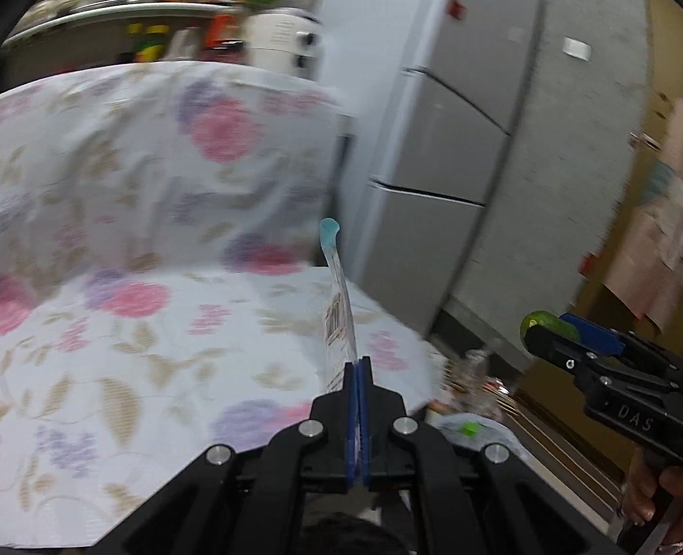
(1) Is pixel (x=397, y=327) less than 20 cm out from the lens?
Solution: no
